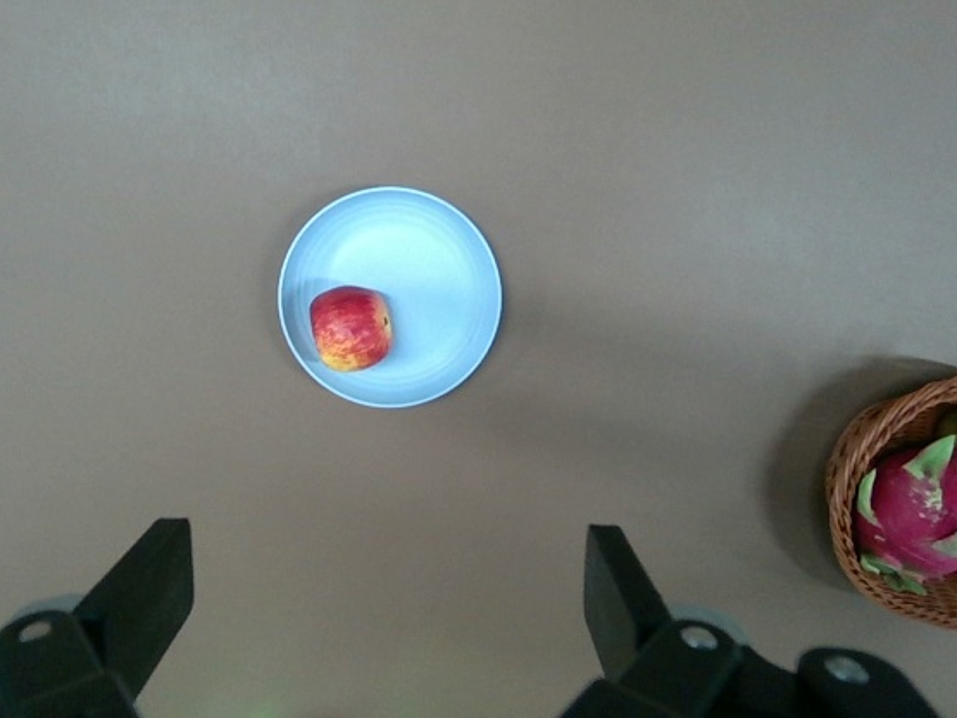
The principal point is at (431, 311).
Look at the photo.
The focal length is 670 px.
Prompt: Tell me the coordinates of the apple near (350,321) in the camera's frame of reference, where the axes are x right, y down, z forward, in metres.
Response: (-0.067, 0.009, 0.554)

